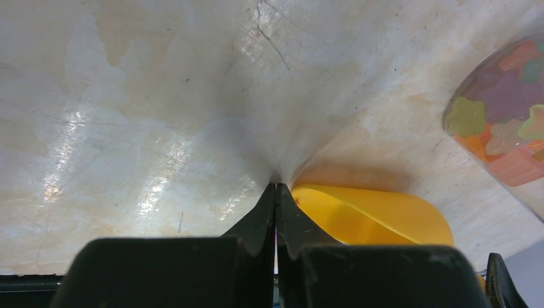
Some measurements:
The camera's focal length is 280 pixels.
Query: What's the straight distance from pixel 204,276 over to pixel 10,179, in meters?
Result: About 0.111 m.
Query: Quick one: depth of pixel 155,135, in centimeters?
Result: About 10.4 cm.
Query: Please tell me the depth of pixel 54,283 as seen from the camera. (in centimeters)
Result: About 15.3 cm.
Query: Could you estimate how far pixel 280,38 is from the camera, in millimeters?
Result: About 92 mm.
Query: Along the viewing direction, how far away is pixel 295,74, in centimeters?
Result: About 10.3 cm.
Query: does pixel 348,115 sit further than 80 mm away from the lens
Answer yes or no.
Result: Yes.
